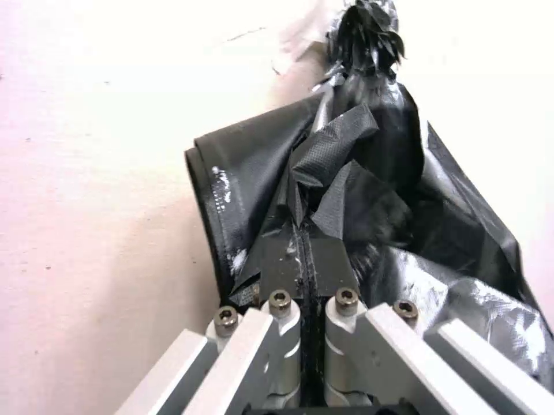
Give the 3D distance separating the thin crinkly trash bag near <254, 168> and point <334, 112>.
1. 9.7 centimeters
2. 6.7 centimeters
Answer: 2. 6.7 centimeters
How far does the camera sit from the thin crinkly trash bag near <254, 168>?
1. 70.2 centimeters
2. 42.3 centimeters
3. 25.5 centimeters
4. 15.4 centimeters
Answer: 4. 15.4 centimeters
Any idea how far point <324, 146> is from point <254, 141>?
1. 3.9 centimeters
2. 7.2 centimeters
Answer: 1. 3.9 centimeters
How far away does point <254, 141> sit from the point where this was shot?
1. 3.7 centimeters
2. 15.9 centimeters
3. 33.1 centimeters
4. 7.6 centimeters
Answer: 2. 15.9 centimeters
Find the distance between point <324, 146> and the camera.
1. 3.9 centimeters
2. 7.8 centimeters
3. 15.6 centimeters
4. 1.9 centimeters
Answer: 3. 15.6 centimeters
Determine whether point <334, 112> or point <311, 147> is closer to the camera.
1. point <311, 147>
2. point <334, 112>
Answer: 1. point <311, 147>
